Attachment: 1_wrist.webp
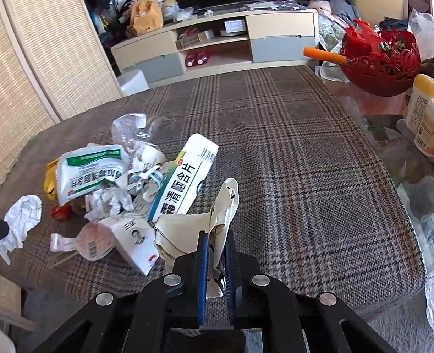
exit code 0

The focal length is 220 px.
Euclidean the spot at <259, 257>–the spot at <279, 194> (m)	0.08
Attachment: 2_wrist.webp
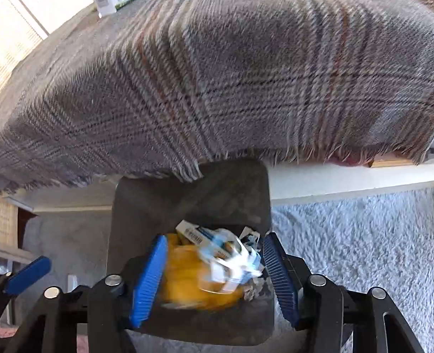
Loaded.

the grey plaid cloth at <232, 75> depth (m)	0.13
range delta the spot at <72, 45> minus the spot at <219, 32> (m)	0.07
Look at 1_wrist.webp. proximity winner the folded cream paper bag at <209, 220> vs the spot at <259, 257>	folded cream paper bag at <209, 220>
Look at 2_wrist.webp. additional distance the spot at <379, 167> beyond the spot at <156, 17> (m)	0.23
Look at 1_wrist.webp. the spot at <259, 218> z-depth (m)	0.22
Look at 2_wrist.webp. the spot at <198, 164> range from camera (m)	0.24
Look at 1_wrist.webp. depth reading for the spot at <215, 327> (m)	0.16
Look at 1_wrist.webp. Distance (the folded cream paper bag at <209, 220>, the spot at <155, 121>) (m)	0.33
